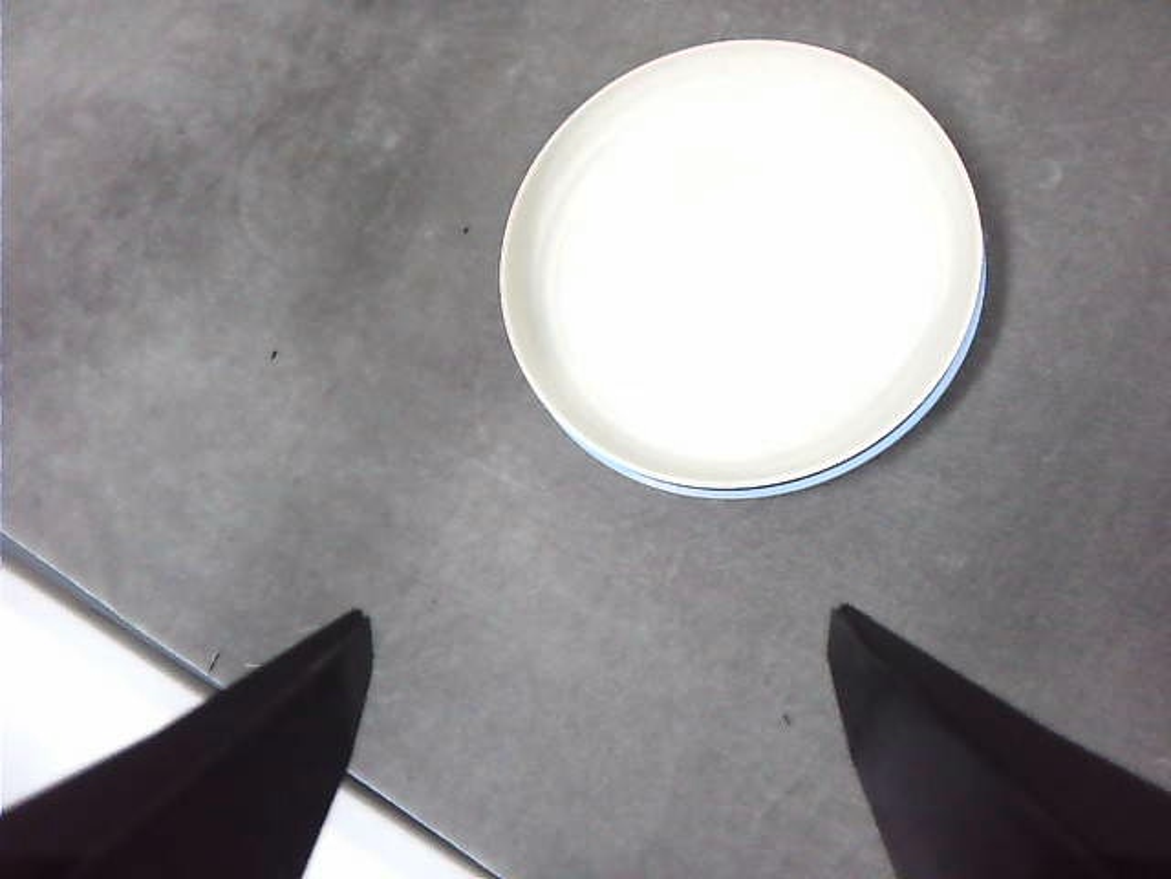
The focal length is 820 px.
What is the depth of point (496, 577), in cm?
37.4
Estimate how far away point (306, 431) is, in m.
0.42
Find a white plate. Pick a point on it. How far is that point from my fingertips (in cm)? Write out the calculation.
Where the fingertips would meet: at (606, 635), depth ≈ 12.3 cm
White plate: at (741, 257), depth ≈ 38.6 cm
Ahead = object depth − fingertip depth = 38.6 − 12.3 = 26.3 cm
Right of the fingertips ≈ 6.5 cm
Down from the fingertips ≈ -11.4 cm
Total distance = √(ahead² + right² + down²) = √(26.3² + 6.5² + (-11.4)²) = 29.4 cm
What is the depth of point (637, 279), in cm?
39.4
